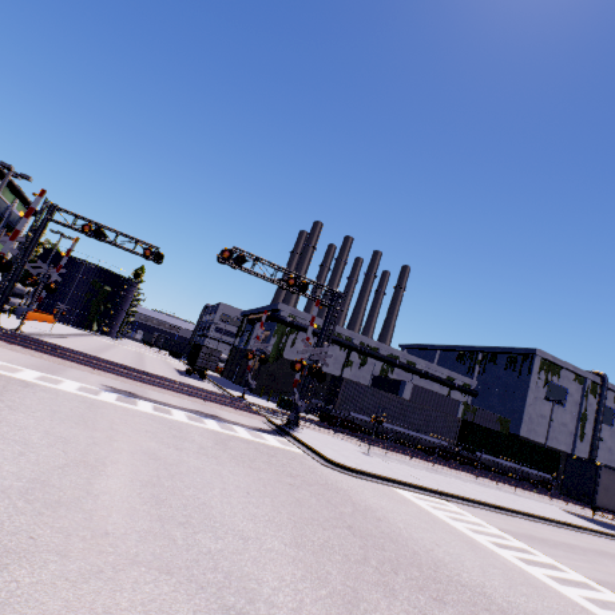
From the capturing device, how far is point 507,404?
5324 centimetres

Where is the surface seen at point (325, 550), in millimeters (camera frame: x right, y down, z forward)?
(389, 4494, 8091)

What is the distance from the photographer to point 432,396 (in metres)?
48.2

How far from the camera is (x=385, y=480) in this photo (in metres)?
17.7

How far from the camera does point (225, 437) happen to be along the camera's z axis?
660 inches

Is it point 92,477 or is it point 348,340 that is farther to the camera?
point 348,340

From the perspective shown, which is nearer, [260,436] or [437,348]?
[260,436]

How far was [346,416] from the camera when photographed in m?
34.0

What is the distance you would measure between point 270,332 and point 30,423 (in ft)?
141

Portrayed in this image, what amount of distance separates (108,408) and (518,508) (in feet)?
63.5

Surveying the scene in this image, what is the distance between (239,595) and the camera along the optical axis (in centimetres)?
563

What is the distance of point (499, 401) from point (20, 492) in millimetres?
57156

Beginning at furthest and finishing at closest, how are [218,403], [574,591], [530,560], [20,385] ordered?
1. [218,403]
2. [20,385]
3. [530,560]
4. [574,591]

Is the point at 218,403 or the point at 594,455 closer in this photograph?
the point at 218,403

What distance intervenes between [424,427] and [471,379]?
27409 millimetres

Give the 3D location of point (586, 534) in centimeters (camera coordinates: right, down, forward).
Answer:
(1482, 1204, 2167)

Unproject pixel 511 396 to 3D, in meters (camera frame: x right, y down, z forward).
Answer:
(26.47, 11.58, 53.09)

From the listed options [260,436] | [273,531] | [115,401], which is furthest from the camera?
[260,436]

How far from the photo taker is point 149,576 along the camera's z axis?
5.48 m

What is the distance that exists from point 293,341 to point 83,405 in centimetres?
3753

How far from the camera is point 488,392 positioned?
56.9 meters

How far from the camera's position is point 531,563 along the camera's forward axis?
38.7 feet

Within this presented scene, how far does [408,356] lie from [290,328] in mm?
16759
